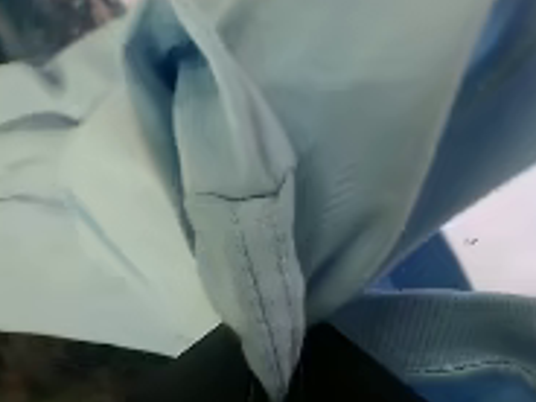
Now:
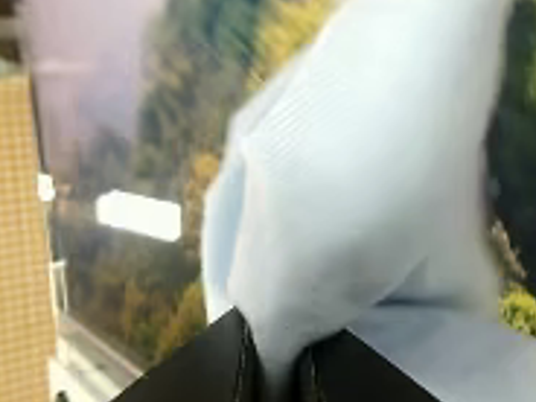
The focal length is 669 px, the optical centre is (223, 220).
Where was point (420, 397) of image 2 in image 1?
on the gripper
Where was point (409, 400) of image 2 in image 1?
on the gripper
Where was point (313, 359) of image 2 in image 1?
on the gripper
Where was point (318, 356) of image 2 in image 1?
on the gripper
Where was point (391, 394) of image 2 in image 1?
on the gripper
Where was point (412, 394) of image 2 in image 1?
on the gripper
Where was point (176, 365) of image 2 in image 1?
on the gripper
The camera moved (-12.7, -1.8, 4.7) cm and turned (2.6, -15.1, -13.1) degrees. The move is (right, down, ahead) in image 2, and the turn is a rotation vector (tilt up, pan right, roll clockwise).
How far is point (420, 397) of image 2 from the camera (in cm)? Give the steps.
In image 1: it moves with the camera, so can't triangulate
Depth by eye ≈ 11.0 cm
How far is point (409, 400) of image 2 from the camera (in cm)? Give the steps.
In image 1: it moves with the camera, so can't triangulate
Depth by eye ≈ 10.8 cm
